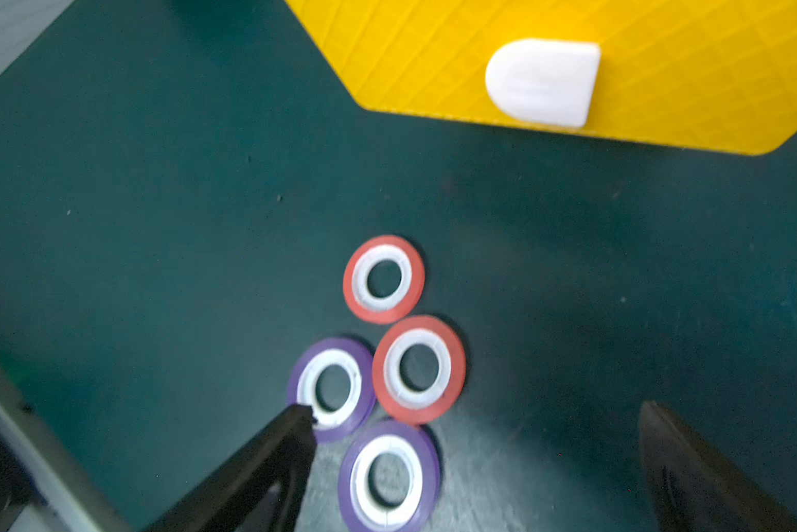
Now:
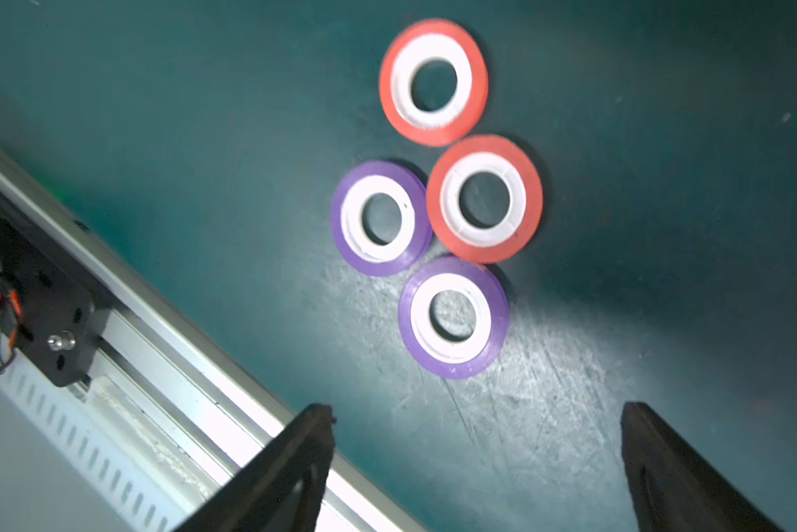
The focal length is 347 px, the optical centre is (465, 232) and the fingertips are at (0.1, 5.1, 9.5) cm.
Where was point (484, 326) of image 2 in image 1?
[416, 489]
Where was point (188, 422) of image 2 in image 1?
out of view
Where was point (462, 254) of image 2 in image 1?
[399, 417]
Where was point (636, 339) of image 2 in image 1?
[548, 489]
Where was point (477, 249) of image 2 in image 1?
[412, 411]
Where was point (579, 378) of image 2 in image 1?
out of view
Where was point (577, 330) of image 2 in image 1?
[498, 485]
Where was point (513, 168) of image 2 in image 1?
[441, 340]
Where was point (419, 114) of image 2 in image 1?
[371, 300]
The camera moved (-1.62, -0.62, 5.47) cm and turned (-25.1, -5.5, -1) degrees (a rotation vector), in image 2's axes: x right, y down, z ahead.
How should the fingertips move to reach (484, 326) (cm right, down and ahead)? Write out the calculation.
In image 1: (416, 489)
Lens distortion: small
Without the rotation = (416, 489) rotated by (25.1, 5.5, 1) degrees = (453, 301)
Shift in x = 453 - 484 = -31 px
Pixels from centre = 453 - 465 = -12 px
Depth = (focal length * move right - pixels from centre * move ahead) / shift = (347 * (-1.62) - (-12) * 5.47) / (-31) = (-562.14 - (-65.64)) / (-31) = -496.5 / (-31) = 16.0 cm
Right of the camera ≈ 0.9 cm
Down from the camera ≈ 4.1 cm
Offset = (right, down, depth) - fingertips = (0.9, 4.1, 16.0) - (0.1, 5.1, 9.5) = (0.8, -1.0, 6.5) cm
Between the fingers? no
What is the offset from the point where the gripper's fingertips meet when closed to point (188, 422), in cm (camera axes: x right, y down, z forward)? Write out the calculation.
In image 1: out of view, so can't triangulate
Estimated depth ≈ 21.3 cm
Right of the camera ≈ -17.2 cm
Down from the camera ≈ 10.9 cm
Offset = (right, down, depth) - fingertips = (-17.2, 10.9, 21.3) - (0.1, 5.1, 9.5) = (-17.3, 5.8, 11.8) cm
Between the fingers? no
